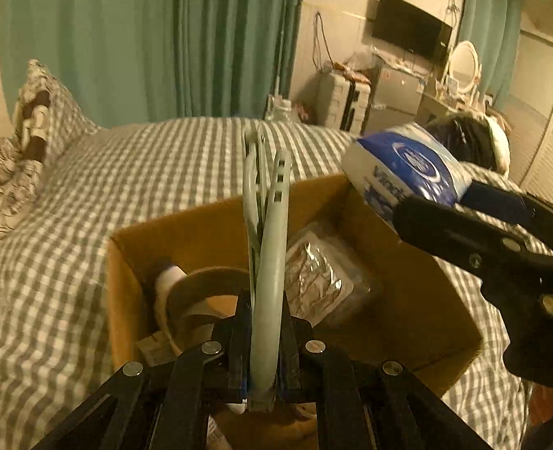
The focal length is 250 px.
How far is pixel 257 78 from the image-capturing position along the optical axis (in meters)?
1.806

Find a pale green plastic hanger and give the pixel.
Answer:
(268, 241)

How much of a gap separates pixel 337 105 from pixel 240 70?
83.0 centimetres

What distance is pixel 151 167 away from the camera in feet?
1.153

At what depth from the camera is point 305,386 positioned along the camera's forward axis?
0.213 ft

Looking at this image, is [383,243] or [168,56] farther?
[168,56]

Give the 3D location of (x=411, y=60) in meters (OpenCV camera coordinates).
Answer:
(1.149, -1.377, 1.572)

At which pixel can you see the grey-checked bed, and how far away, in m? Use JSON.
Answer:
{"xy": [64, 265], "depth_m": 0.196}

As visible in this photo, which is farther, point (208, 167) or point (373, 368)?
point (208, 167)

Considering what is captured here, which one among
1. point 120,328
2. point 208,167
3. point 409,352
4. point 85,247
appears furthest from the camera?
point 208,167

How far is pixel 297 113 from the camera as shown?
1.666 meters

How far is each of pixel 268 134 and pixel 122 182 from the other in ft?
0.861

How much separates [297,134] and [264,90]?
1683mm

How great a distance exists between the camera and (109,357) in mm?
161

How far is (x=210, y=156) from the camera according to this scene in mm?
381

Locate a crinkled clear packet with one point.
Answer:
[319, 269]

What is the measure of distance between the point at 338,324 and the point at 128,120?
1.293 meters

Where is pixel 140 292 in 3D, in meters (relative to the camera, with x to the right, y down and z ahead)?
(-0.110, 0.054, 0.179)

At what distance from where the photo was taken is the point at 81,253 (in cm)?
22.0

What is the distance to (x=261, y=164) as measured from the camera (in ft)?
0.317
